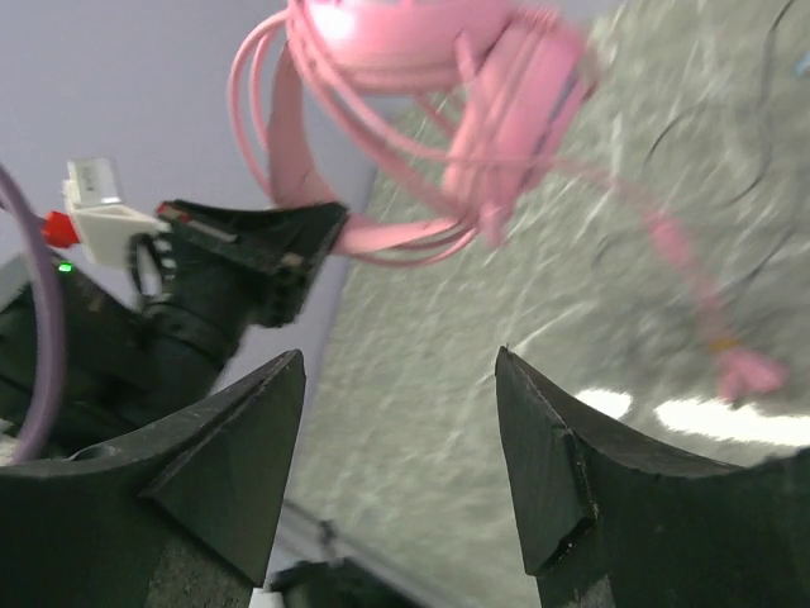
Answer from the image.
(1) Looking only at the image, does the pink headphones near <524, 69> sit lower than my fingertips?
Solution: no
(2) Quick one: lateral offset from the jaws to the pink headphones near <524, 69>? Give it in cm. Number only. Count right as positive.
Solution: 5.3
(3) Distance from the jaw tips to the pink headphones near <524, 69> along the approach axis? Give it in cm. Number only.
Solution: 13.8
